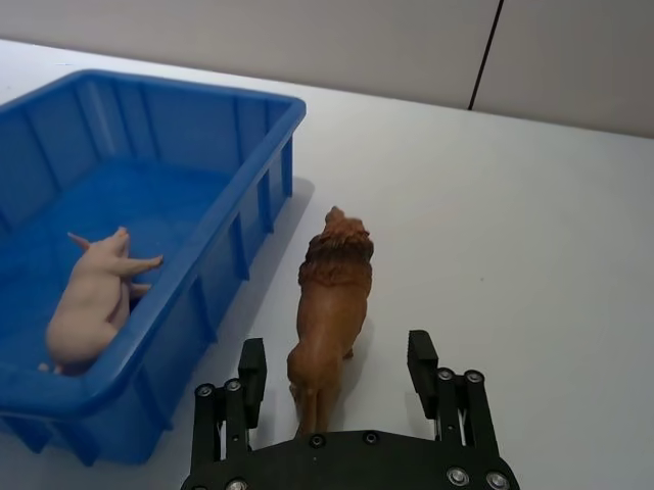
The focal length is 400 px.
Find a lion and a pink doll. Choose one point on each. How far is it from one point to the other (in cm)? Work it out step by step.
Lion: at (331, 296), depth ≈ 17.0 cm
Pink doll: at (86, 305), depth ≈ 18.3 cm
Gap in the image plane ≈ 11.2 cm
Depth gap = 18.3 - 17.0 = 1.3 cm
Total distance = sqrt(gap in the image plane^2 + depth gap^2) = sqrt(11.2^2 + 1.3^2) = 11.3 cm
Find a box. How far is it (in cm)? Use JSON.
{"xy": [245, 219], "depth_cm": 22.6}
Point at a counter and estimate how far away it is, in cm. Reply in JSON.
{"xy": [511, 224], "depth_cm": 31.2}
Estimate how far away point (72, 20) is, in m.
0.520
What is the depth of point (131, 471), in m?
0.163
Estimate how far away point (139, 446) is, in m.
0.157
